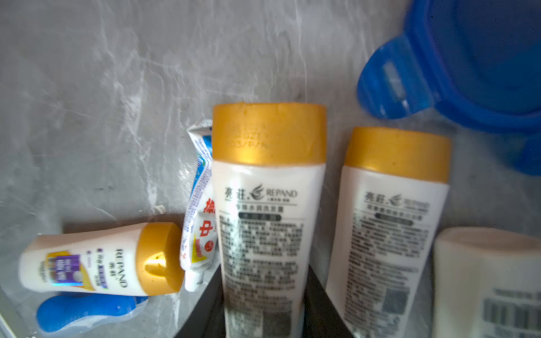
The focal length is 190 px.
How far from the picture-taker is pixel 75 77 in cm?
13.9

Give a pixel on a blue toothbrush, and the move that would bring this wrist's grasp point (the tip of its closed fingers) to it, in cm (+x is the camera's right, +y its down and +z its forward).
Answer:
(85, 313), offset (-13.5, 5.3, 4.7)

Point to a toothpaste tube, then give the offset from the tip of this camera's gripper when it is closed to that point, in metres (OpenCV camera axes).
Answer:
(199, 219), offset (-0.038, -0.022, 0.014)

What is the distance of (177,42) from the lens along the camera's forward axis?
0.392 feet

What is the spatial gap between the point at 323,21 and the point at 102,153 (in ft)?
0.553

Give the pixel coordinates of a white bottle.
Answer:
(270,204)

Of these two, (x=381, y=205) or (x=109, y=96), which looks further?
(x=109, y=96)

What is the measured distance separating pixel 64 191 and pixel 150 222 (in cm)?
8.2

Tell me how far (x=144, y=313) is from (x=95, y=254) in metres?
0.064

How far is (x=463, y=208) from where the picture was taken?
96 mm

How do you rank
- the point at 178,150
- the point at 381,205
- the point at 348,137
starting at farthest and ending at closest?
the point at 178,150 > the point at 348,137 > the point at 381,205

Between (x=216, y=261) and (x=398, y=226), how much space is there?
0.108m

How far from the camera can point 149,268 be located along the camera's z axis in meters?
0.113

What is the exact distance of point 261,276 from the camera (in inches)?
2.57

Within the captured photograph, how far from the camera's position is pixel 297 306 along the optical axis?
0.226ft

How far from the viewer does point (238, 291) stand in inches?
2.68

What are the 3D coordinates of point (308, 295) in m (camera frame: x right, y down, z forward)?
(0.016, 0.044, 0.069)

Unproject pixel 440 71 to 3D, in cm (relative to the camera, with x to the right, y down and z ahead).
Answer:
(7.6, -3.8, 8.1)

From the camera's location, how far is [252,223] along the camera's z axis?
0.209 ft

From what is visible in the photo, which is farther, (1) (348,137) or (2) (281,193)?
(1) (348,137)
